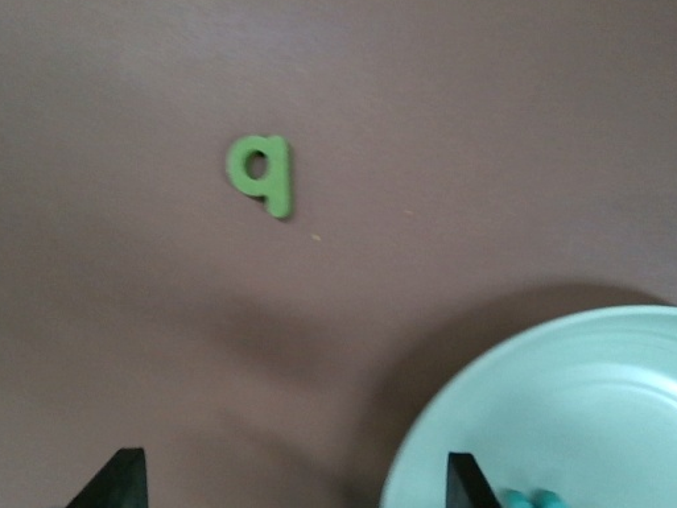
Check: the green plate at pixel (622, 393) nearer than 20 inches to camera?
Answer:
yes
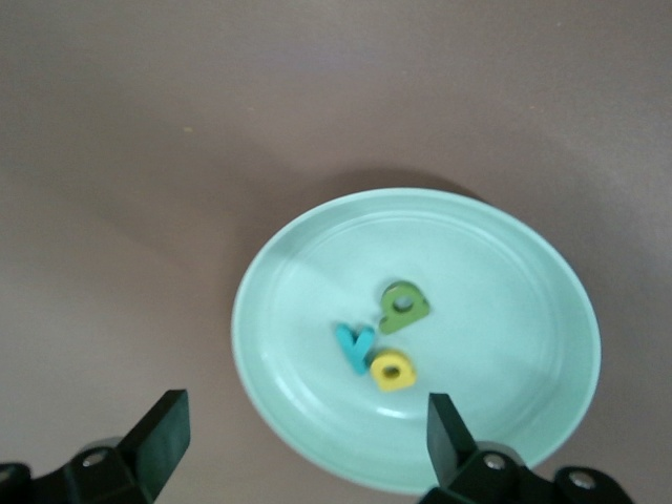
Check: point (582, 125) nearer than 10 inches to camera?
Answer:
yes
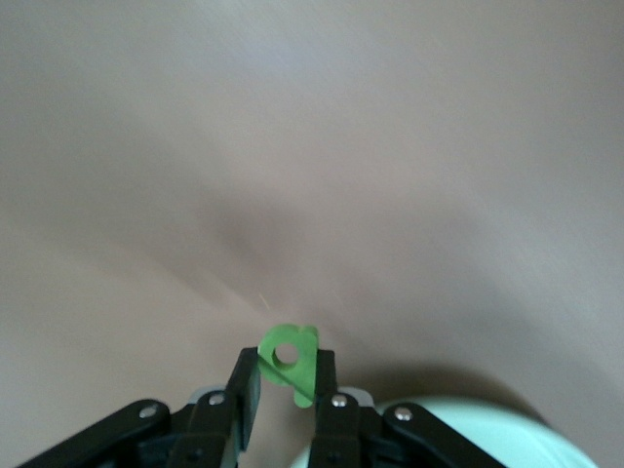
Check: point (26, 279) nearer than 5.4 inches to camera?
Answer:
no
